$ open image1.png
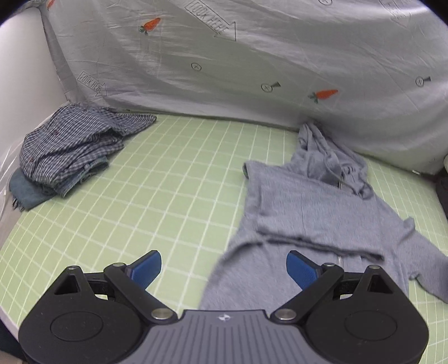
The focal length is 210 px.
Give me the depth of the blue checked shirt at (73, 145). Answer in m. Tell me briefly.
Somewhere near 0.376 metres.

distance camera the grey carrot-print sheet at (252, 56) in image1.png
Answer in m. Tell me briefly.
Its depth is about 0.388 metres.

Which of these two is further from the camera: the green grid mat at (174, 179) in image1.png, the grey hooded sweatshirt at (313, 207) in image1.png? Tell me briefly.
I'd go with the green grid mat.

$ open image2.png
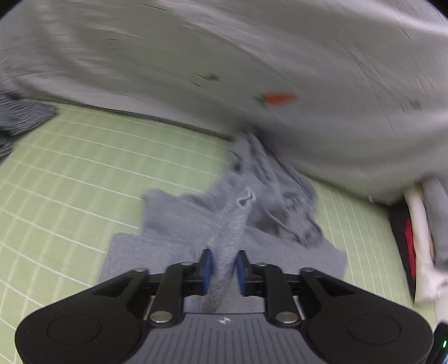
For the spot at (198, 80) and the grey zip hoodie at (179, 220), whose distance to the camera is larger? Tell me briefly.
The spot at (198, 80) is the farther one.

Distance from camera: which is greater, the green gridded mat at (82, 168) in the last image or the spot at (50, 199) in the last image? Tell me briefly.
The green gridded mat at (82, 168) in the last image is deeper.

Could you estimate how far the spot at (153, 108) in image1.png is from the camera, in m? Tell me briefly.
Depth: 0.577 metres.

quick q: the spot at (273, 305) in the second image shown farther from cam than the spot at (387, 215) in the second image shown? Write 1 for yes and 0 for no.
0

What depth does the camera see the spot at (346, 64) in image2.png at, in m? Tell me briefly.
It's about 0.267 metres away.

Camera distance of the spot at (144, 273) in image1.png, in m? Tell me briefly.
0.110 metres or so.

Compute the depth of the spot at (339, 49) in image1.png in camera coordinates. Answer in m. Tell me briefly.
It's roughly 0.305 metres from the lens.

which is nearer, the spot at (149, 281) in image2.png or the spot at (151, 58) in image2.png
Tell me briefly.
Going with the spot at (149, 281) in image2.png.

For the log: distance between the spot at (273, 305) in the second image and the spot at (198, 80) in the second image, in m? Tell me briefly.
0.369 metres or so.

